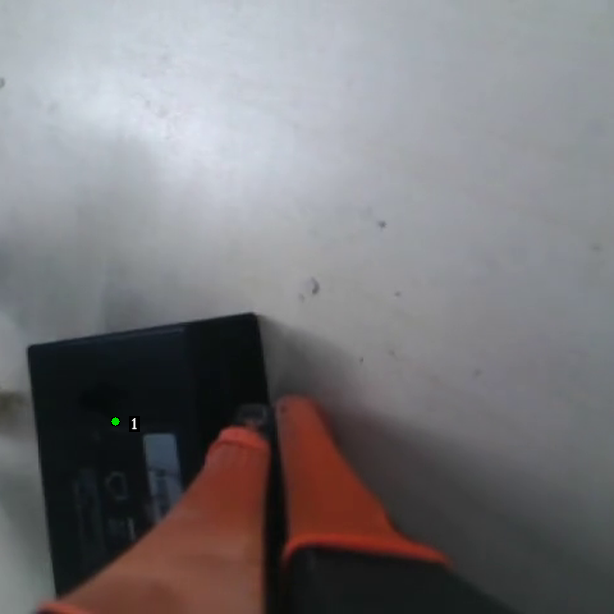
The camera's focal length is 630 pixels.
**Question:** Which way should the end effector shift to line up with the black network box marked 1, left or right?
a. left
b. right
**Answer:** a. left

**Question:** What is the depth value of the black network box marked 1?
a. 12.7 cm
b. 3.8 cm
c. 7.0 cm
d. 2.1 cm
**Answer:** a. 12.7 cm

